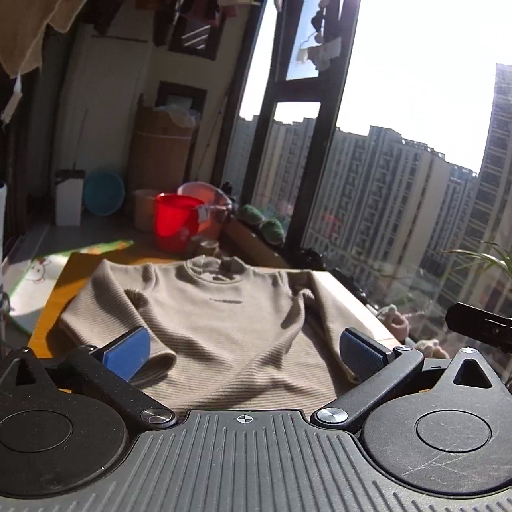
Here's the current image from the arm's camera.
- Does the red bucket seen at (174,212) measure under 200 millimetres across? Reply YES or NO.
= NO
- To land on the red bucket seen at (174,212), should the beige striped long-sleeve sweater seen at (241,338) move up or down on screen?
= up
- Does the beige striped long-sleeve sweater seen at (241,338) lie closer to the camera than the red bucket seen at (174,212), or farther from it?
= closer
